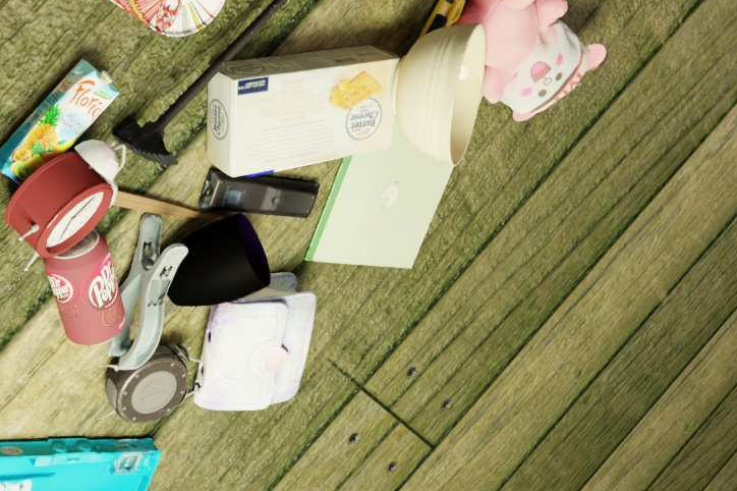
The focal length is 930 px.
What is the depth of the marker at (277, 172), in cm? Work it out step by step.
Edge pixels: (245, 175), (352, 157)
Physical size across the line of sight ≈ 11.9 cm
Apparent size = sqrt((352 - 245)^2 + (175 - 157)^2) = 109 px
Depth = focal length * physical size / apparent size = 930 * 11.9 / 109 = 101.5 cm
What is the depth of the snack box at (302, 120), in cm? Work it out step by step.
Edge pixels: (206, 122), (395, 99)
Physical size across the line of sight ≈ 19.9 cm
Apparent size = sqrt((395 - 206)^2 + (122 - 99)^2) = 190 px
Depth = focal length * physical size / apparent size = 930 * 19.9 / 190 = 97.4 cm
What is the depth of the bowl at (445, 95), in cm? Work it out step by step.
Edge pixels: (455, 24), (445, 162)
Physical size across the line of sight ≈ 14.6 cm
Apparent size = sqrt((455 - 445)^2 + (162 - 24)^2) = 138 px
Depth = focal length * physical size / apparent size = 930 * 14.6 / 138 = 98.4 cm
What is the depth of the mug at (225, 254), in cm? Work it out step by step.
Edge pixels: (167, 294), (266, 257)
Physical size across the line of sight ≈ 11.3 cm
Apparent size = sqrt((266 - 167)^2 + (294 - 257)^2) = 106 px
Depth = focal length * physical size / apparent size = 930 * 11.3 / 106 = 99.1 cm
